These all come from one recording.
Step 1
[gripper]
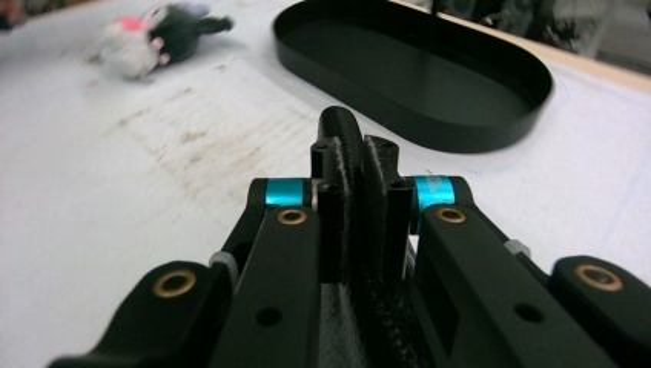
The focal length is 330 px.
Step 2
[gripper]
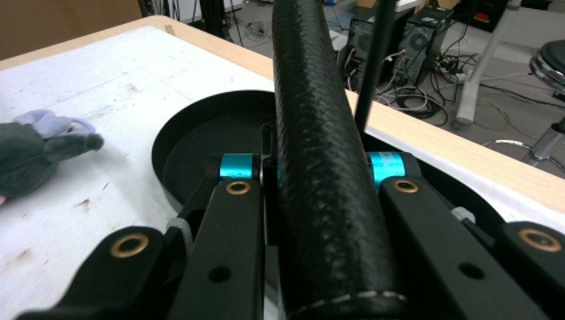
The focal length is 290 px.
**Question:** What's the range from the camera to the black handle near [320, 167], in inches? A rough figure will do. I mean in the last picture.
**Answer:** 3 inches

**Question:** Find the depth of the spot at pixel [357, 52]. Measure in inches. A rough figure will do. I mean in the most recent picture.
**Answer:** 55 inches

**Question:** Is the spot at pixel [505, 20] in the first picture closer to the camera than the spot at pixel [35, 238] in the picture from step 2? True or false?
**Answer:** false

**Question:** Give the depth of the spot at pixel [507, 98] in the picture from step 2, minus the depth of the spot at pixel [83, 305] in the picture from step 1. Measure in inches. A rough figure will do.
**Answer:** 51 inches

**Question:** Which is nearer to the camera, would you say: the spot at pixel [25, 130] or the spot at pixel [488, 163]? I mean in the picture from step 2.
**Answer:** the spot at pixel [25, 130]

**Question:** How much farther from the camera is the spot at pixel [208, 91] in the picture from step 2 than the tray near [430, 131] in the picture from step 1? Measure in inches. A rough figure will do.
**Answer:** 4 inches

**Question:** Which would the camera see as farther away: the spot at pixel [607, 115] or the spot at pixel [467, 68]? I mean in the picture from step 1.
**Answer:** the spot at pixel [467, 68]

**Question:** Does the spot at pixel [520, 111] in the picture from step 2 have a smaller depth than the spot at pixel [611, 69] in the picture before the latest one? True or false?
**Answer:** false

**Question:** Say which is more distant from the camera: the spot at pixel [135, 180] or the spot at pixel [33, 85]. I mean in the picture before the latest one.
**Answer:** the spot at pixel [33, 85]

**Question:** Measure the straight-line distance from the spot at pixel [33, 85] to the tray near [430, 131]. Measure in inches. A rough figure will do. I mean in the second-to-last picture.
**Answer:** 16 inches

